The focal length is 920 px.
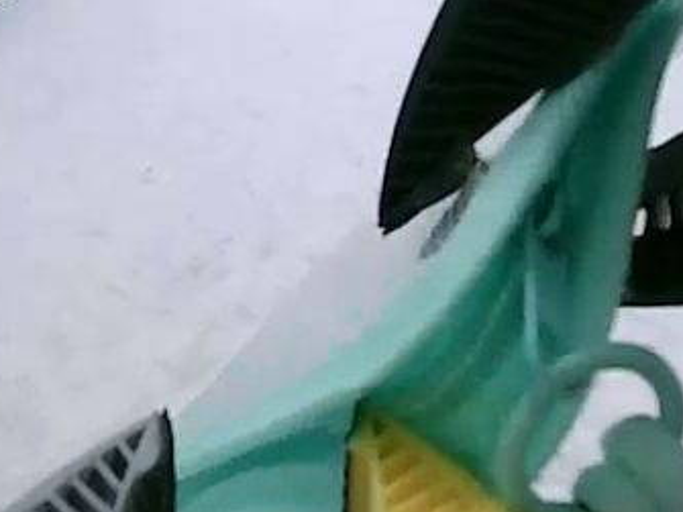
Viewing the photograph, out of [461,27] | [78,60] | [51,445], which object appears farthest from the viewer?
[78,60]

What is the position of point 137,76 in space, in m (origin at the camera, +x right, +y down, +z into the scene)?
(-0.100, -0.089, 0.445)

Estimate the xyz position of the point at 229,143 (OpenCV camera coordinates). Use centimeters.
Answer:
(-4.9, -5.0, 40.3)

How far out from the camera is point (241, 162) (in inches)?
15.51

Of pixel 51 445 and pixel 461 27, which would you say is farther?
pixel 51 445

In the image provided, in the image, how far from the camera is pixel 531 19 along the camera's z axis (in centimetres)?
12.5

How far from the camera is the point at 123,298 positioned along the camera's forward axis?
1.133 feet

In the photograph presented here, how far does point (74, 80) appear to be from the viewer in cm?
44.8

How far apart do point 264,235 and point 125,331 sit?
6.8 centimetres

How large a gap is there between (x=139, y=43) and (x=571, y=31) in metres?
0.373

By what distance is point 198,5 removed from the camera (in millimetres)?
485

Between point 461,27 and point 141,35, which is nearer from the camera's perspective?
point 461,27

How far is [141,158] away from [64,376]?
118mm

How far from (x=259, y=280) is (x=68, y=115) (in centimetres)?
15.1

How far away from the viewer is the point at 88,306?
1.131 ft

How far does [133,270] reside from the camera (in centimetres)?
35.6

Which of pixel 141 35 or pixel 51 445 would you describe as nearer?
pixel 51 445

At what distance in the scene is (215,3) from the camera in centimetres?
48.5

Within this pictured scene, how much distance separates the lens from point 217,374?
1.042 ft

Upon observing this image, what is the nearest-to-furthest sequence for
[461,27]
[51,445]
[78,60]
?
[461,27]
[51,445]
[78,60]

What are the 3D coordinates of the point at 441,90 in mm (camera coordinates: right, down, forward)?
(14, -24, 138)

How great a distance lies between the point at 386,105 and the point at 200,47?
10.7 cm

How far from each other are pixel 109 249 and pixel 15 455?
9.5 cm
